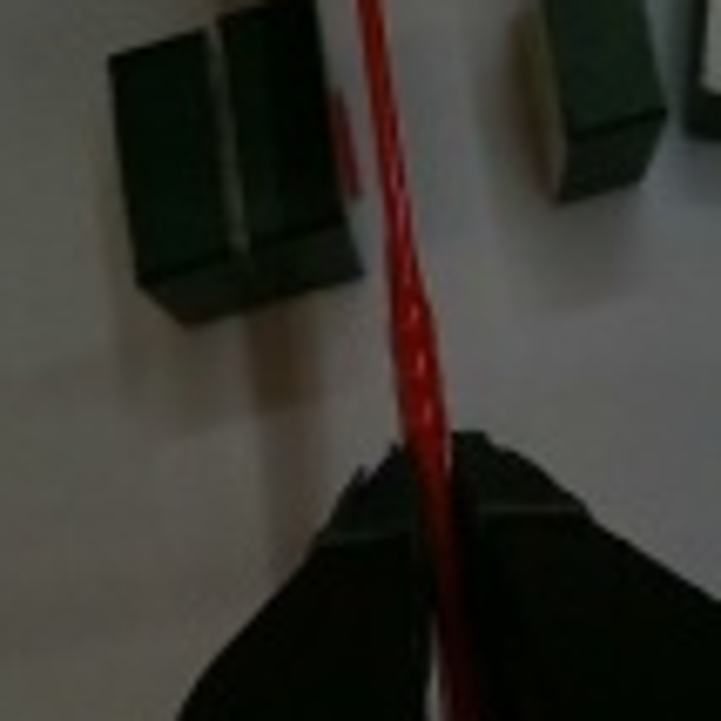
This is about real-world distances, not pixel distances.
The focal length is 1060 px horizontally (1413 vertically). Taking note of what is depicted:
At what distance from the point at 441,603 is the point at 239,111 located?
3.81 inches

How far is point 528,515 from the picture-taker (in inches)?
4.40

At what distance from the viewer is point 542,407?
208 mm

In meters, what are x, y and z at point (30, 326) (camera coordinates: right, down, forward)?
(-0.068, -0.005, 0.221)

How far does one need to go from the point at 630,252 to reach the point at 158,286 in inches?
3.63

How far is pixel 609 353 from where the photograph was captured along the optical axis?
8.17 inches

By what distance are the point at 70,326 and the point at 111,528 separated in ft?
0.11

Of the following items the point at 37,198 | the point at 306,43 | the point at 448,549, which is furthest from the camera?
the point at 37,198

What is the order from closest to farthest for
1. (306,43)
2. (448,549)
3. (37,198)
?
1. (448,549)
2. (306,43)
3. (37,198)

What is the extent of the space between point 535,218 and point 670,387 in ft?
0.12

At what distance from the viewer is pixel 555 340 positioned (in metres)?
0.21

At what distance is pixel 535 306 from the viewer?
0.690ft

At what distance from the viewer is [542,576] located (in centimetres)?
10.0

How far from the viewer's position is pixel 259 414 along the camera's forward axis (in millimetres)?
214

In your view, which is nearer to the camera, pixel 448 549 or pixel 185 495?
pixel 448 549

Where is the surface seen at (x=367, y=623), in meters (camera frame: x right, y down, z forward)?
(0.001, 0.018, 0.095)

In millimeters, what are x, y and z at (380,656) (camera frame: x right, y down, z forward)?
(2, 19, 90)

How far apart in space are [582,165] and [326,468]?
0.07 m

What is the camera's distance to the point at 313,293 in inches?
8.40

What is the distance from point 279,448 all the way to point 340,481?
0.01 meters

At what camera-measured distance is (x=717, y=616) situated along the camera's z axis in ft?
0.30

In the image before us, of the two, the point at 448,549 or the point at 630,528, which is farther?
the point at 630,528
